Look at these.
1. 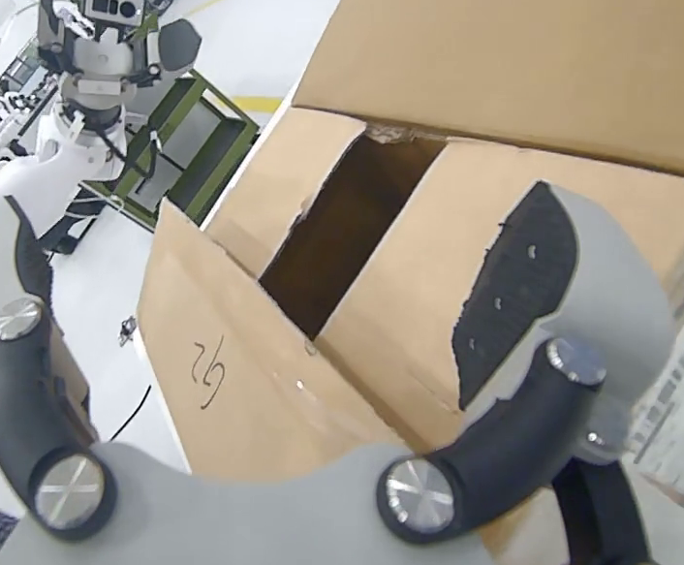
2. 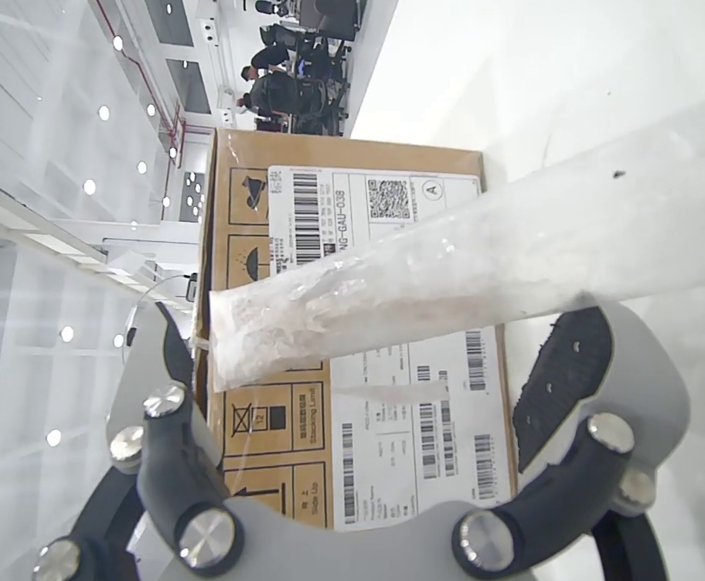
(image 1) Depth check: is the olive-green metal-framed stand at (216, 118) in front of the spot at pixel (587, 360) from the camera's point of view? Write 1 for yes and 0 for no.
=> 0
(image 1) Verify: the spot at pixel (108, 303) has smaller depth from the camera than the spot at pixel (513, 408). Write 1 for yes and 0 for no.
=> 0
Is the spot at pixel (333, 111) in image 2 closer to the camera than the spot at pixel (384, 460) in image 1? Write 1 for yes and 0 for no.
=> 0
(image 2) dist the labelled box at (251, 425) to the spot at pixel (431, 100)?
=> 27.5 centimeters
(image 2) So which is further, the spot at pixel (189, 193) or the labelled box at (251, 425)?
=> the spot at pixel (189, 193)
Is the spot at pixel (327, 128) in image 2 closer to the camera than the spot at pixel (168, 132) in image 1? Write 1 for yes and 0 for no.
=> 0
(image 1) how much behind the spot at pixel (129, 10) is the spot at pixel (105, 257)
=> 233.2 centimeters
